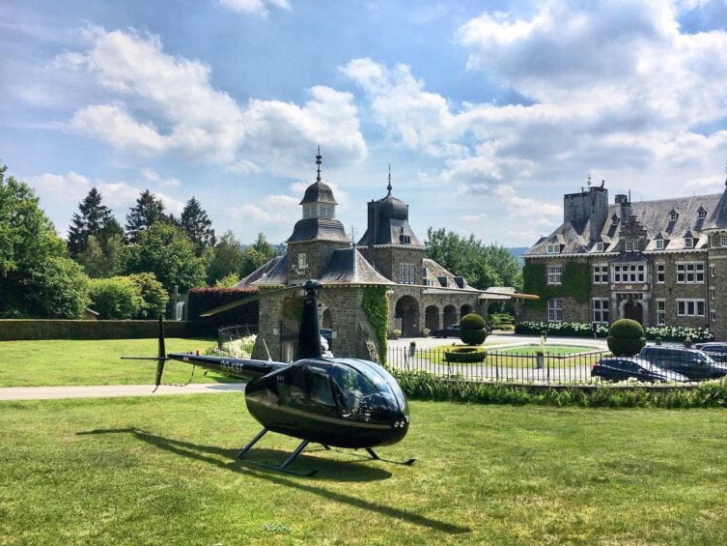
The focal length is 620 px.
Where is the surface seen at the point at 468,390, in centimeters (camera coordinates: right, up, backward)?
(351, -392, -2057)

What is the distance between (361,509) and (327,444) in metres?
2.43

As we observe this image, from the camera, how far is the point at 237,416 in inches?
661

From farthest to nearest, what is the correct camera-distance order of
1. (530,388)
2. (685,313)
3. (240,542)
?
(685,313) → (530,388) → (240,542)

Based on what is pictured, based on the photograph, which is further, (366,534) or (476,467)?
(476,467)

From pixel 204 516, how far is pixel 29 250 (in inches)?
1739

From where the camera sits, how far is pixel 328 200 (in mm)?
30658

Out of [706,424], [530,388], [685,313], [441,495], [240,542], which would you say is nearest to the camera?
[240,542]

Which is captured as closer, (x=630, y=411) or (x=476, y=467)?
(x=476, y=467)

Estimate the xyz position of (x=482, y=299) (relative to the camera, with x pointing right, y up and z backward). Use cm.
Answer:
(1128, -248, -5863)

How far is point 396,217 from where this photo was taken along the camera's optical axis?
5402cm

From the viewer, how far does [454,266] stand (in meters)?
74.8

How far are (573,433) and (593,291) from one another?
41273 millimetres

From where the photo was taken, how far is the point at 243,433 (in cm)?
1440

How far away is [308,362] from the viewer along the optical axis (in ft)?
37.3

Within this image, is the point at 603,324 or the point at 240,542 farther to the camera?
the point at 603,324

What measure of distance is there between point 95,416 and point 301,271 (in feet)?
49.8

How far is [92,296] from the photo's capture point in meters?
53.1

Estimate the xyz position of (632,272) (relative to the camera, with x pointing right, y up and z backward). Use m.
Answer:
(22.24, 0.08, -50.95)

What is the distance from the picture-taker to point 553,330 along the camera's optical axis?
173 ft

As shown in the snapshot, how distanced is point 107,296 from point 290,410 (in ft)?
154

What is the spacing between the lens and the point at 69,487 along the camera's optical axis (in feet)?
31.8

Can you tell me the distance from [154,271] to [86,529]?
65.9 m
